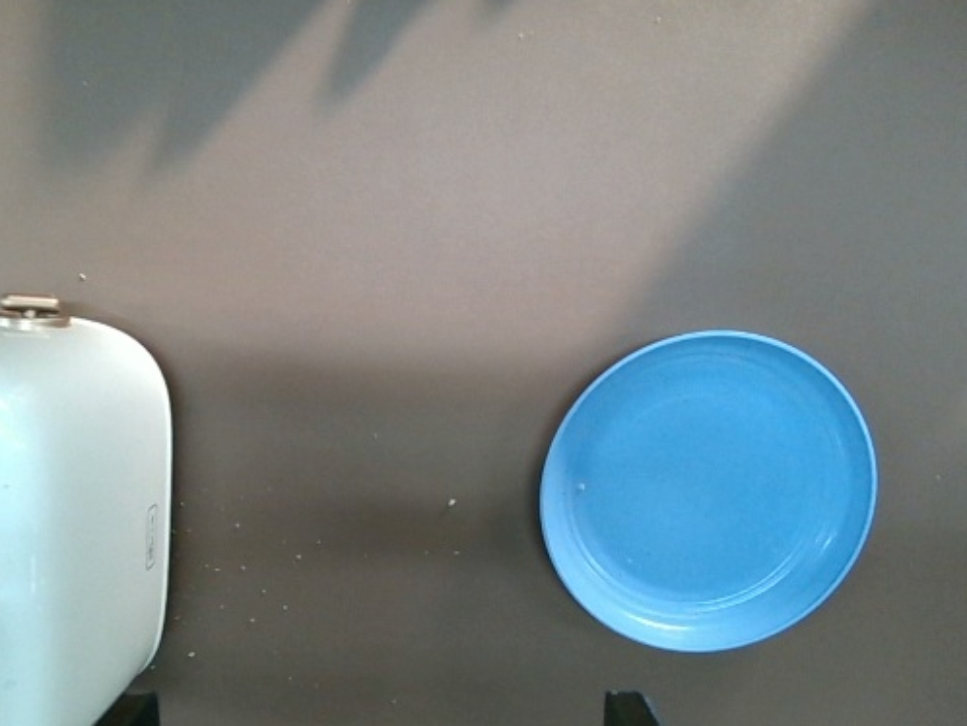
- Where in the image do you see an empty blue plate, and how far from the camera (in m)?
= column 709, row 490, 0.464m
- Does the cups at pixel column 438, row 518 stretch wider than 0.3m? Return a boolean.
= not in this picture
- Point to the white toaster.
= column 37, row 513
